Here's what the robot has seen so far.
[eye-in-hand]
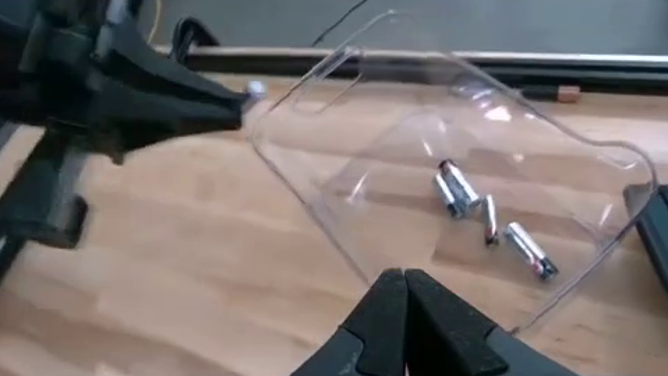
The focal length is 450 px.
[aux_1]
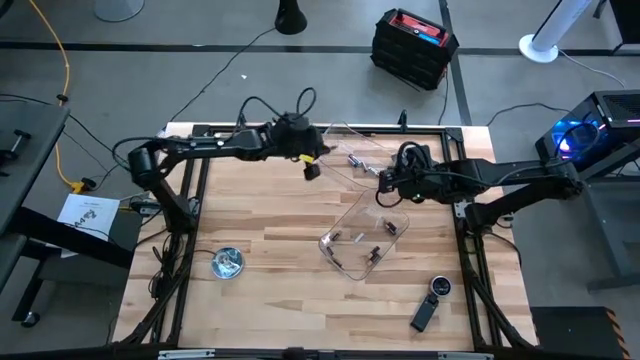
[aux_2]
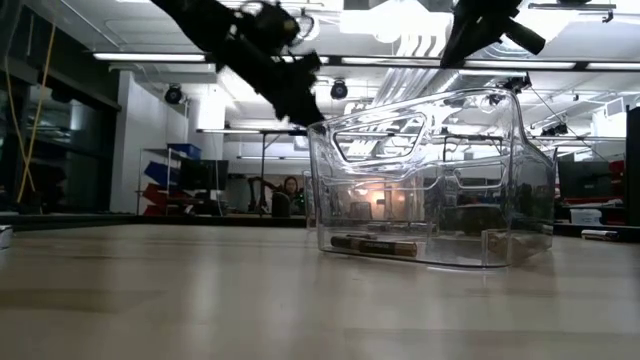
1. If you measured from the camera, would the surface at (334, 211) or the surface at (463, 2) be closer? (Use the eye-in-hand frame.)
the surface at (334, 211)
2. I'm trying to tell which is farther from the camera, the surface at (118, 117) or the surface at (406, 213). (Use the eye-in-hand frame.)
the surface at (406, 213)
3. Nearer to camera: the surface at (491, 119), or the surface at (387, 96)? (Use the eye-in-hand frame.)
the surface at (491, 119)
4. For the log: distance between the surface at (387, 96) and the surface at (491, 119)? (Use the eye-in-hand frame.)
116 millimeters
